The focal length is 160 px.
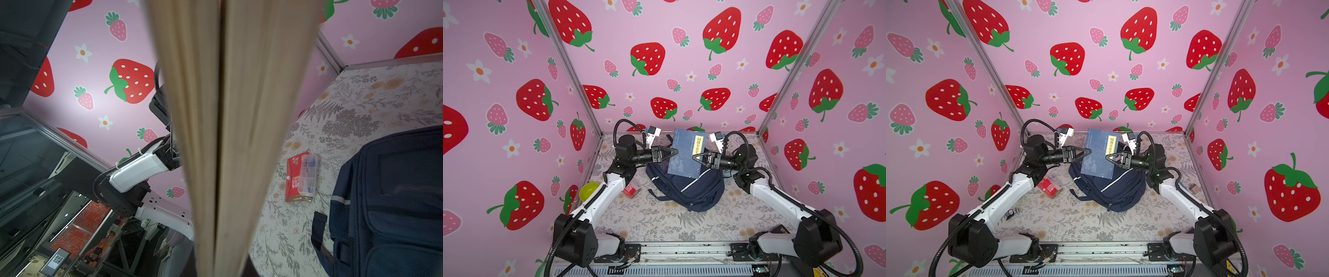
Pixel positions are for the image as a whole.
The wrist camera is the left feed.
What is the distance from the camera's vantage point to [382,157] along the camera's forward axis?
11.63 inches

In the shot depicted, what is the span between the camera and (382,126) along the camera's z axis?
388 mm

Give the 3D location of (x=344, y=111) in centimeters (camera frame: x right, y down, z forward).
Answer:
(41.4, -7.2, 51.1)

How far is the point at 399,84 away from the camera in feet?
1.375

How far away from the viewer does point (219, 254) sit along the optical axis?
2.44 inches

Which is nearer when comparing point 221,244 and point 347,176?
point 221,244

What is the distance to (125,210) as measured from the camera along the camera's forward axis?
1.387 ft

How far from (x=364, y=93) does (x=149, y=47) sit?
781 millimetres

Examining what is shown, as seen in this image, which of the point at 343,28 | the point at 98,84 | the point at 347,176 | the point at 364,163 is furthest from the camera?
the point at 98,84

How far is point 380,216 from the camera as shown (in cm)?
24.9

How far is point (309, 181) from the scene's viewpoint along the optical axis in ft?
1.438

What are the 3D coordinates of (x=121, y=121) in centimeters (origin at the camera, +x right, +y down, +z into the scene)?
(-43.9, -5.5, 69.8)

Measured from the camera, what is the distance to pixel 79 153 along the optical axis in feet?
2.275

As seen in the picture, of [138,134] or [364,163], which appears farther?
[138,134]

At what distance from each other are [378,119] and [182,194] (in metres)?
0.812

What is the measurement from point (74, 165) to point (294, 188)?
0.993m
